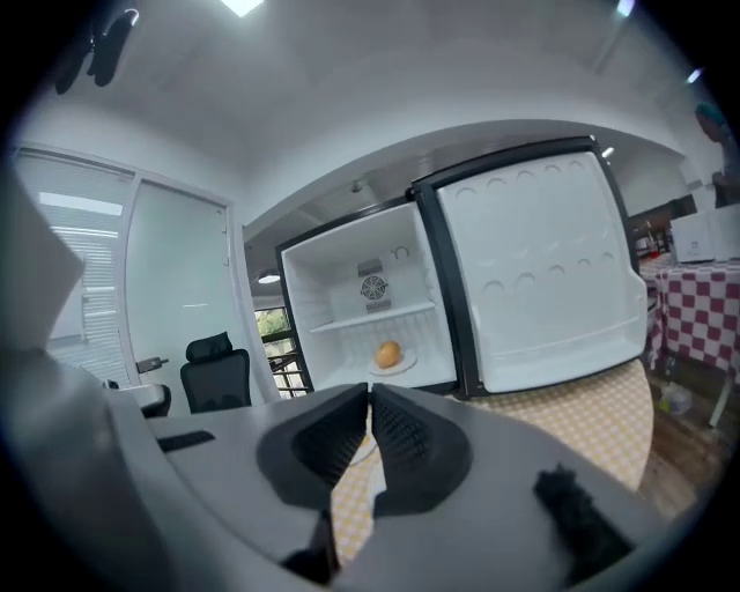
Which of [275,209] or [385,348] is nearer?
[385,348]

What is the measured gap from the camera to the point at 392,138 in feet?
3.82

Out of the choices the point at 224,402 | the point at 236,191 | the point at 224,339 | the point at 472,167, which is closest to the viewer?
the point at 472,167

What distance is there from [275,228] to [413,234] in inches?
145.56

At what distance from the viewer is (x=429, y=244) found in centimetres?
35.7

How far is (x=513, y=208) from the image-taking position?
0.24 m

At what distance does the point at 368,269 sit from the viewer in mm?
644

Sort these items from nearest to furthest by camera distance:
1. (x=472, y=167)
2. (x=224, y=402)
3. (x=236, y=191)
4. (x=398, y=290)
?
(x=472, y=167)
(x=398, y=290)
(x=224, y=402)
(x=236, y=191)

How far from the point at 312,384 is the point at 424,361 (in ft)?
1.14

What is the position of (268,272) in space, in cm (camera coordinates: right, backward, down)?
(-237.2, -369.8, -56.0)

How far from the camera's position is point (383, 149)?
1206 millimetres

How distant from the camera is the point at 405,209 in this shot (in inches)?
15.62

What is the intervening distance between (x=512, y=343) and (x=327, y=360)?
51.5 cm

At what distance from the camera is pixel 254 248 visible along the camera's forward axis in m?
3.28

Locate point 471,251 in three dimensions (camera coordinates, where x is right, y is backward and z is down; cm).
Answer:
(18.3, -29.0, -8.3)

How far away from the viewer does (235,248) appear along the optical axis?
1.49 m

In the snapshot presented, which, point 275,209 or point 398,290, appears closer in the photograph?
point 398,290

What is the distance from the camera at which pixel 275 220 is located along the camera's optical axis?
1.74 meters

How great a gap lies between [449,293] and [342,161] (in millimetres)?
1571

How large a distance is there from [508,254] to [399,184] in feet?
14.59

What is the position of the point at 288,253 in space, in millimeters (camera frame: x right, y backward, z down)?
(-248, -488, -128)

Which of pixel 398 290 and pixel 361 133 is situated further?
pixel 361 133

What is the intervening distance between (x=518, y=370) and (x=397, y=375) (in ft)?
1.00
